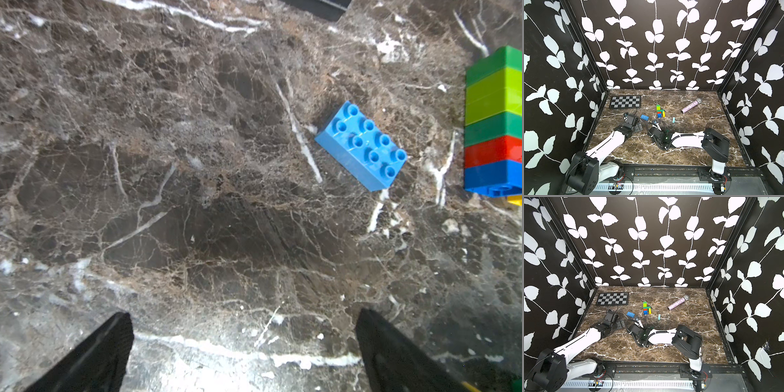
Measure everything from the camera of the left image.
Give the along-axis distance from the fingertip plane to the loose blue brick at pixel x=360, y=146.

Roughly 10.5 centimeters

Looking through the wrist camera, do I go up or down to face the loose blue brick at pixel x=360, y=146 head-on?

Up

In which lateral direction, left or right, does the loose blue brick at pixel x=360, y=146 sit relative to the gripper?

Right

